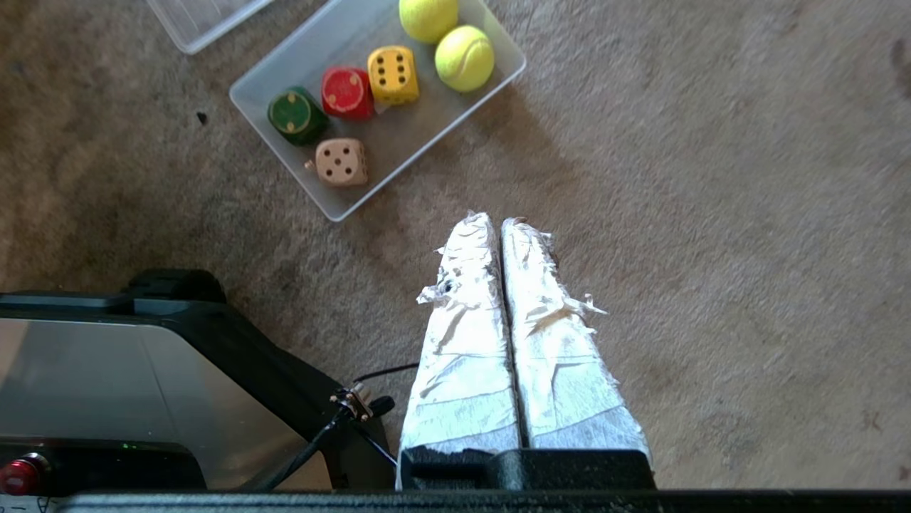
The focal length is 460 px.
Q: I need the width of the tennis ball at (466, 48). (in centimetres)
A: 6.4
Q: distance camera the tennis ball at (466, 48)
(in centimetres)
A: 47.6
